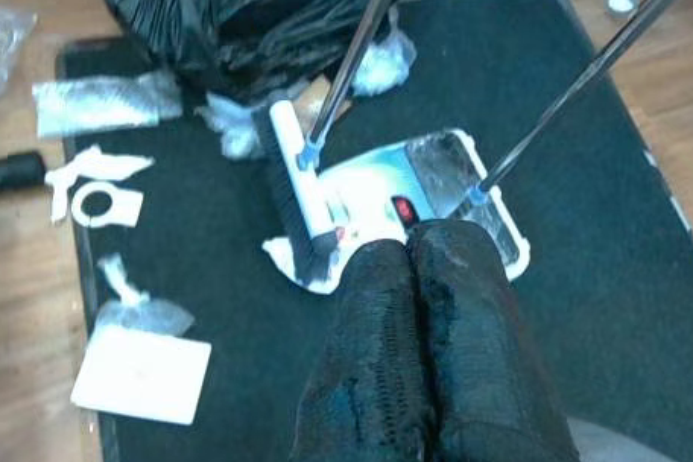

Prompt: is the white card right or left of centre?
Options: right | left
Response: left

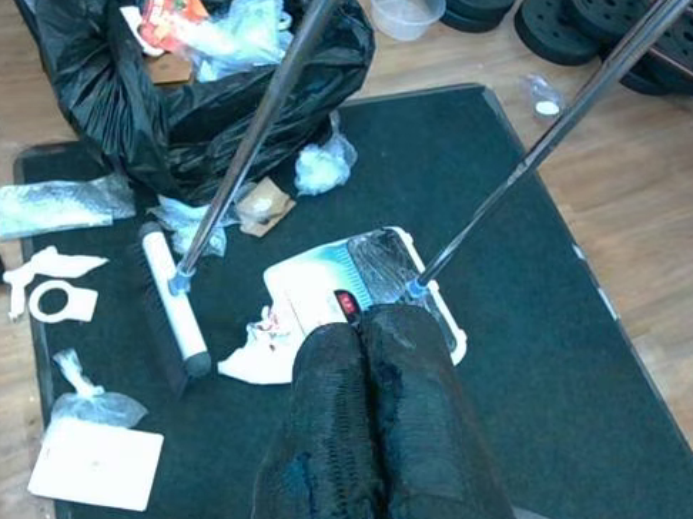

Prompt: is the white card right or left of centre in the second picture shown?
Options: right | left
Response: left

